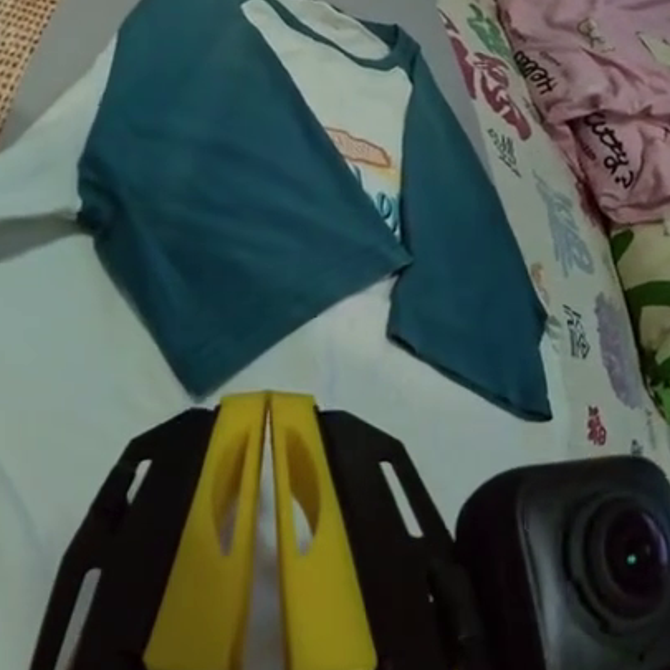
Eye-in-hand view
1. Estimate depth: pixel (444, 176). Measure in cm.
Approximately 38.9 cm.
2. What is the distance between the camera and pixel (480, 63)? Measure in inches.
Approximately 23.6 in.
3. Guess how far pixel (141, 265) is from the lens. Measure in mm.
Approximately 206 mm.
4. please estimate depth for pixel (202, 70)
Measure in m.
Approximately 0.267 m.
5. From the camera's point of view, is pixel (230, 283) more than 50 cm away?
No.
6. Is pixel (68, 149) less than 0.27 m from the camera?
Yes.
